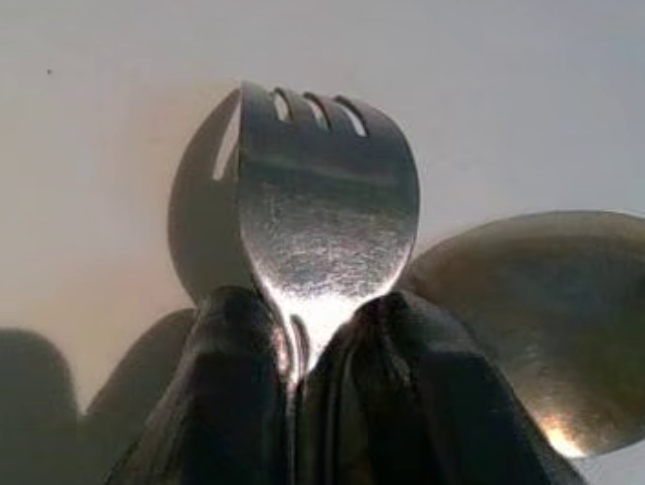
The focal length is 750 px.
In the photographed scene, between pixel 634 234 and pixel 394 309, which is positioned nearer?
pixel 394 309

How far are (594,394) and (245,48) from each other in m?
0.091

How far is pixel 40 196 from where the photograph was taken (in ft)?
0.393

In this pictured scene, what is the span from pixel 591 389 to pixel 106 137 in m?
0.089

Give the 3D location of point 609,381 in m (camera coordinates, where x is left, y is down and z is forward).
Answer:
(-0.042, 0.021, 0.113)

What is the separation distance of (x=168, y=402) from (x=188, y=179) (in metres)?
0.058

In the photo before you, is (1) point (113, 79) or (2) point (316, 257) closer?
(2) point (316, 257)

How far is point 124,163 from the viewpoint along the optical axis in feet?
0.413

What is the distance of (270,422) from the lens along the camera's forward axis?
7.0cm

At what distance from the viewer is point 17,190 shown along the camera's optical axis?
0.393 feet

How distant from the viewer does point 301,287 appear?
0.101m

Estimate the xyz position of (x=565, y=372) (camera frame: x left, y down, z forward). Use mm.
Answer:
(-36, 19, 112)

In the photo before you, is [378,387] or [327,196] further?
[327,196]

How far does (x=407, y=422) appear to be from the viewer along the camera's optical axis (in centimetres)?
7.4

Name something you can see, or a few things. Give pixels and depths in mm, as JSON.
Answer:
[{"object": "fork", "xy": [325, 203], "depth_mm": 108}]

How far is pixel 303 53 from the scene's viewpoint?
0.153 metres

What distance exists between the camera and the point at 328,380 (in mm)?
96
